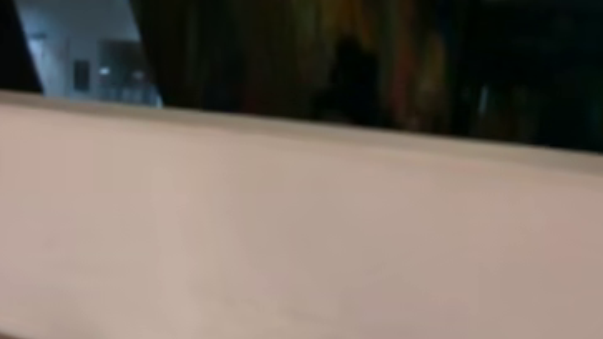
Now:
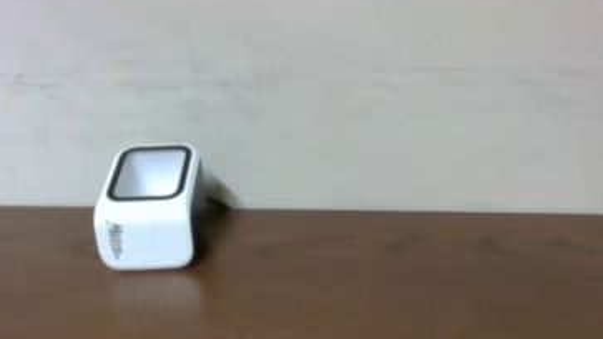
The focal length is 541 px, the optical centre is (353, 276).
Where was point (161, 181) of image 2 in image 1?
out of view
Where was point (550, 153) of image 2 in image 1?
out of view
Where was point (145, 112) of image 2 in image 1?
[295, 335]
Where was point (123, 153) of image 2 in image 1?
out of view
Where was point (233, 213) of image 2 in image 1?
out of view
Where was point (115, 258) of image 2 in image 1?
out of view
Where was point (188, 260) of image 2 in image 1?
out of view
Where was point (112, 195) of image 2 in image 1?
out of view
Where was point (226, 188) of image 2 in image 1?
out of view
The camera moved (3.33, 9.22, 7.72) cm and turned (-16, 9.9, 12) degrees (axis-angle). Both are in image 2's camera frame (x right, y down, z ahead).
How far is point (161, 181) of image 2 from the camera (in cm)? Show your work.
Match in image 1: out of view, so can't triangulate
Depth ≈ 51.4 cm
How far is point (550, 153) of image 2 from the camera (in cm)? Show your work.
Match in image 1: out of view, so can't triangulate
Depth ≈ 57.8 cm
